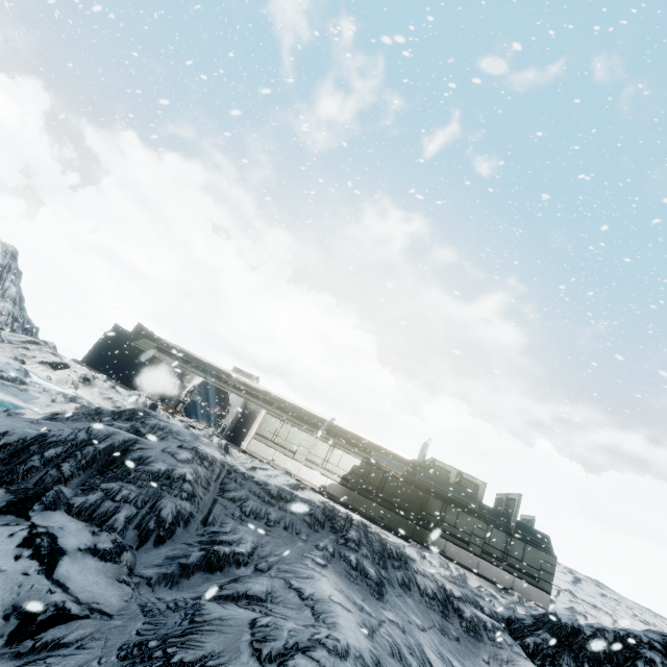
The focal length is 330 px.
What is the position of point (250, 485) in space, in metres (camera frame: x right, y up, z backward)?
(-1.45, -2.65, -5.82)

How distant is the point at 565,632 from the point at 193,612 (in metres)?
9.27

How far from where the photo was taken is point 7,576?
2.63 m

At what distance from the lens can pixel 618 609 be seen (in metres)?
28.7

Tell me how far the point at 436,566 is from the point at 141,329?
27112 millimetres

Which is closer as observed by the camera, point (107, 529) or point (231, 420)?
point (107, 529)

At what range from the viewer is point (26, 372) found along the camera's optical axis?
13.4 meters

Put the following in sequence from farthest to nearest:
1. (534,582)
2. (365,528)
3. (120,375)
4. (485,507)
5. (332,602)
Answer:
1. (120,375)
2. (485,507)
3. (534,582)
4. (365,528)
5. (332,602)

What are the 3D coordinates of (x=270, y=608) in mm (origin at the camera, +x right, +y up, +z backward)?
(-604, -2633, -3197)

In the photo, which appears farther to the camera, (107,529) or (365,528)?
(365,528)

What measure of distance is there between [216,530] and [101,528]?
4.37ft

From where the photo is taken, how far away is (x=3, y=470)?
12.9 feet

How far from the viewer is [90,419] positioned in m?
6.86

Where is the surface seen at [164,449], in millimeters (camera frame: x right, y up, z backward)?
(-2702, -1854, -5320)

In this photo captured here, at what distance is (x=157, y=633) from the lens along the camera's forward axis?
2.53 m

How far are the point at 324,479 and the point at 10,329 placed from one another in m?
21.6

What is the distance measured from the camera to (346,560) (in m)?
4.91

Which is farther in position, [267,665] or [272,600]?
[272,600]

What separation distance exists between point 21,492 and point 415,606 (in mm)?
5625

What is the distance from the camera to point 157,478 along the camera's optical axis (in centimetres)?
455

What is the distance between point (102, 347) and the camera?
24.7 m

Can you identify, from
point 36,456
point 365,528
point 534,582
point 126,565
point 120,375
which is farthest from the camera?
point 120,375

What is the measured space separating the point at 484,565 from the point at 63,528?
20.6 m
